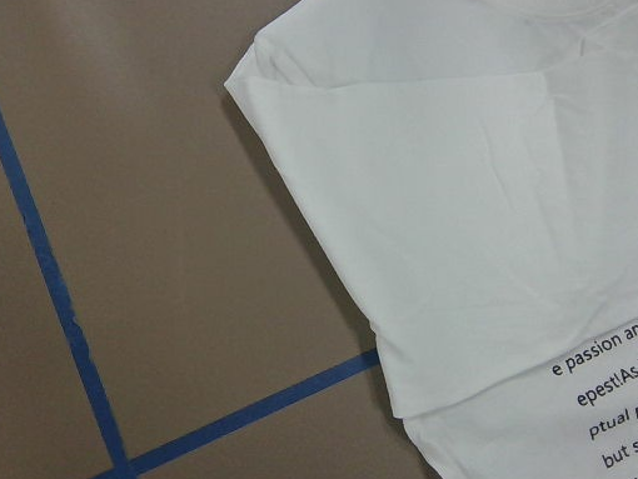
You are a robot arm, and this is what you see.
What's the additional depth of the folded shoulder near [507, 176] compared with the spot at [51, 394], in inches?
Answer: 2.4 in.
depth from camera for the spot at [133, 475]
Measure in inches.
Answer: 13.2 in.
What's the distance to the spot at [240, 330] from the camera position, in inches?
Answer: 14.1 in.
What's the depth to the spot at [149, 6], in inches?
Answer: 15.2 in.
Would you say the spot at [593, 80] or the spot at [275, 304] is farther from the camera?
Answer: The spot at [593, 80].
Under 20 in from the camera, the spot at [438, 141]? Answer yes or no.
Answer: Yes.
